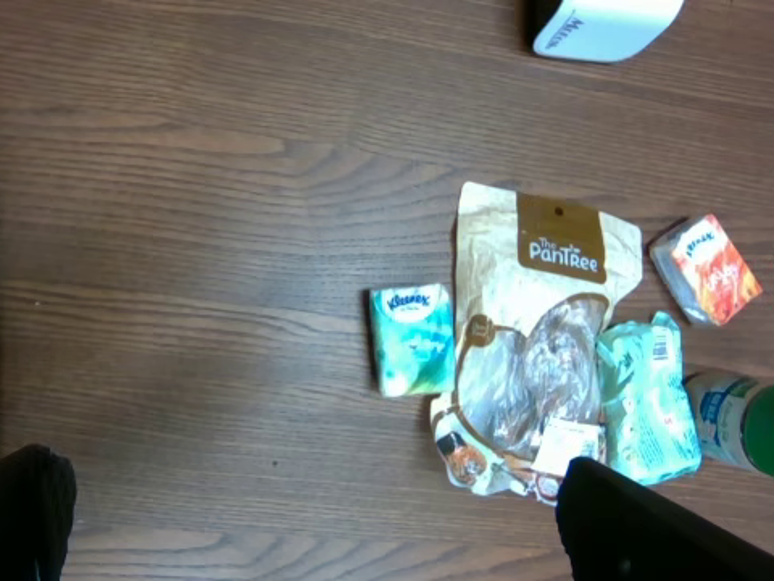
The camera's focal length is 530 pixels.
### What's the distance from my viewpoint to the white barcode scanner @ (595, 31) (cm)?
38.1

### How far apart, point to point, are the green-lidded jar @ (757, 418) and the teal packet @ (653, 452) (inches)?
2.7

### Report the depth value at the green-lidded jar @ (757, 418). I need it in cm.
35.4

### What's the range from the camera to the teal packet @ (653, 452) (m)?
0.386

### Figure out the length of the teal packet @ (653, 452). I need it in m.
0.119

